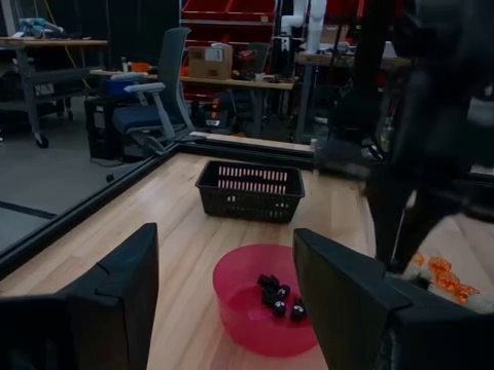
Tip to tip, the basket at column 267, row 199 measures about 6.0 inches.
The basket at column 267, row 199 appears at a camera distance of 19.0 inches.
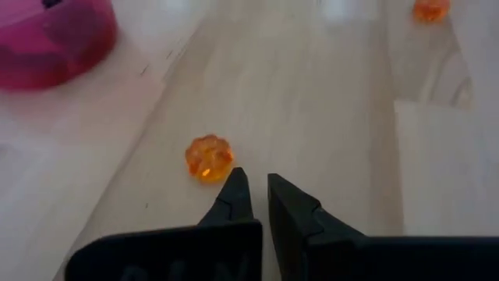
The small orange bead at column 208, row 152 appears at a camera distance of 5.1 inches.
